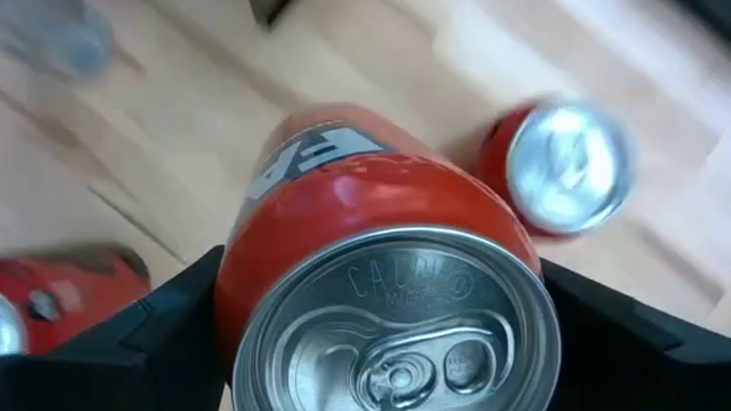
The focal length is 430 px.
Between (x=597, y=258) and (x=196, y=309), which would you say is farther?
(x=597, y=258)

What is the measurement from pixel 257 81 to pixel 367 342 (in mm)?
258

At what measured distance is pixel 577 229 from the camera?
183mm

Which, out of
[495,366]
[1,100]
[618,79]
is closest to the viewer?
[495,366]

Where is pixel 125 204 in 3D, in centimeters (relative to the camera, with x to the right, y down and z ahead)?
(-16.0, -0.1, 27.9)

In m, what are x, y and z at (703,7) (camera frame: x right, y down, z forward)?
(0.238, -0.140, 0.312)

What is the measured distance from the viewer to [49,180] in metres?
0.275

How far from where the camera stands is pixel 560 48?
1.021 feet

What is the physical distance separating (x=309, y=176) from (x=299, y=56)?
0.798 ft

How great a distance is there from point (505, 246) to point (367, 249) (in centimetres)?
2.2

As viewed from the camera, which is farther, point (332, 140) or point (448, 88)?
point (448, 88)

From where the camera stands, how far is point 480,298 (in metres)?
0.067

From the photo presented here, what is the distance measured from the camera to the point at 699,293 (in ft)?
1.044

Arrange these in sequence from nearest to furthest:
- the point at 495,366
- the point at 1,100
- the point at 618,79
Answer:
1. the point at 495,366
2. the point at 1,100
3. the point at 618,79

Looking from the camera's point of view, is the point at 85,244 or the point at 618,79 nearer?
the point at 85,244

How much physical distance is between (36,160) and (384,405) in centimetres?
30.8

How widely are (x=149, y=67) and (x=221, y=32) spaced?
0.177ft

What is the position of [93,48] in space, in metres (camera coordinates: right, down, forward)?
(-0.167, -0.097, 0.254)

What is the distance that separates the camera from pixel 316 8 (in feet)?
0.964

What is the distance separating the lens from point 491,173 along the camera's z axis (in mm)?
192

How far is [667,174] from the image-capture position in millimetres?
318

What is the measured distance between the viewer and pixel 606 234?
0.312 meters

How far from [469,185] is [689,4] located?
349 mm
